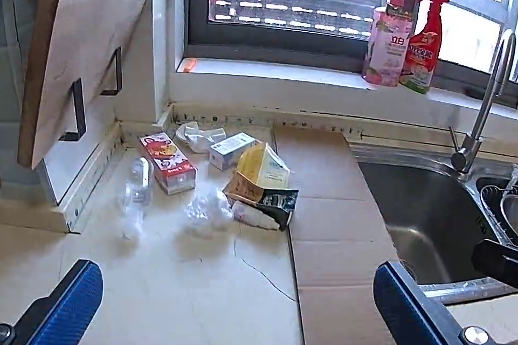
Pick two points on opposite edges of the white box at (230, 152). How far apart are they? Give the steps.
Real size ≈ 9.8 cm
Endpoints: (209, 161), (256, 141)
Size in the image = sqrt((256 - 209)^2 + (161 - 141)^2) = 51 px
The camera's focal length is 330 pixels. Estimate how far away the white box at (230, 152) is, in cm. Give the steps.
Distance = focal length * real size / size in the image = 330 * 9.8 / 51 = 63.4 cm
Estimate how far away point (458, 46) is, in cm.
76.2
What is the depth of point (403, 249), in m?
0.726
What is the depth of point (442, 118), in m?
0.724
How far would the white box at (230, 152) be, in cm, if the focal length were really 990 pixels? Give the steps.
Distance = focal length * real size / size in the image = 990 * 9.8 / 51 = 190.2 cm
